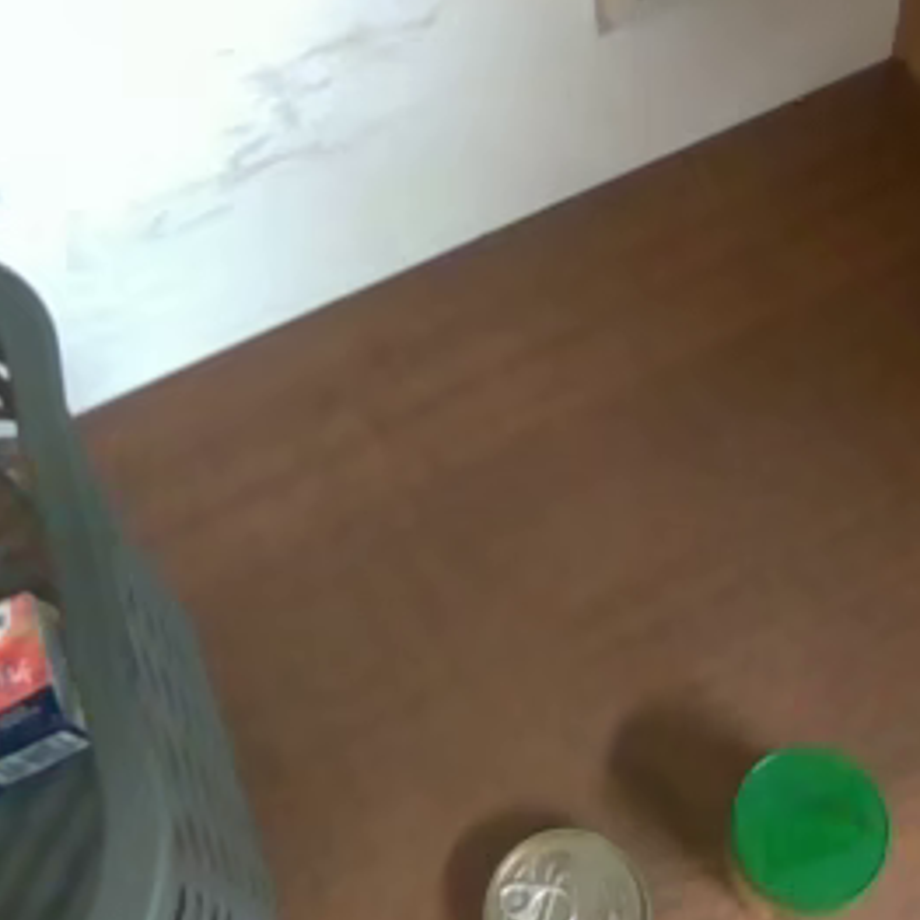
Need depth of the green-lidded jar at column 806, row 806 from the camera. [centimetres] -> It's roughly 48.1 centimetres from the lens.
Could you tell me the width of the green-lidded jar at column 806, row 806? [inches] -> Close to 2.6 inches.
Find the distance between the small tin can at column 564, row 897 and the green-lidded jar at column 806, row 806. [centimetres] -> They're about 12.3 centimetres apart.
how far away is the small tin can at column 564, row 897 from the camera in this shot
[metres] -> The depth is 0.519 metres.
